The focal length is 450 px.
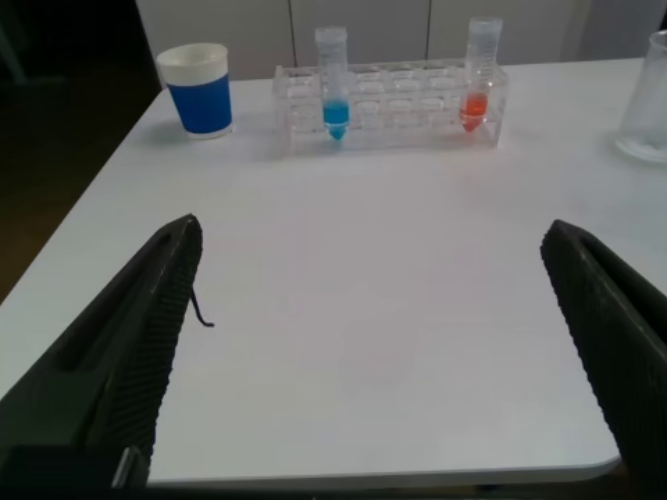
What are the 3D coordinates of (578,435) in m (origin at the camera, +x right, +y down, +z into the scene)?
(0.136, 0.103, 0.249)

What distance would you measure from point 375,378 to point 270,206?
0.206m

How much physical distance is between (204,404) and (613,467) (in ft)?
0.764

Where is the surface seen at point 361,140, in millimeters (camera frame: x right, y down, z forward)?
(31, -120, 492)

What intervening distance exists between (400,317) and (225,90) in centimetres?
34.6

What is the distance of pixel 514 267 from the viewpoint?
1.144 feet

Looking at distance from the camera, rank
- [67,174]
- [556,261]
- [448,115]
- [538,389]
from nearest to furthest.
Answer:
[556,261]
[538,389]
[448,115]
[67,174]

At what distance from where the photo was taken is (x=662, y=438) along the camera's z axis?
0.071 metres

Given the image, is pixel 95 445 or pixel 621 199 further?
pixel 621 199

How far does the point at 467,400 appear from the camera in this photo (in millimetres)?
268

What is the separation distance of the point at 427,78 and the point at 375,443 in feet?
1.231

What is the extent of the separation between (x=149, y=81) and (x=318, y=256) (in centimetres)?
289.4

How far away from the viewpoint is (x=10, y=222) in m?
1.763

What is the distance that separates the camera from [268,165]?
48.0 centimetres

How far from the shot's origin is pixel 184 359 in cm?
30.0

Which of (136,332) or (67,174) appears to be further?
(67,174)

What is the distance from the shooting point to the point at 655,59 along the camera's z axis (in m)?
0.411

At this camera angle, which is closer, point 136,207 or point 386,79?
point 136,207

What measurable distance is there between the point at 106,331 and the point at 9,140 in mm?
2838

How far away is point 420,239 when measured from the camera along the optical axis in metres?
0.378

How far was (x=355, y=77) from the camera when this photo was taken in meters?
0.482

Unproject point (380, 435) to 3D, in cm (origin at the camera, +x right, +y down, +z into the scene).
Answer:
(2.6, 10.5, 25.5)

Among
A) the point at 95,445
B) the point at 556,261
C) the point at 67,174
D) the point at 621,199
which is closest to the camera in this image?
the point at 95,445
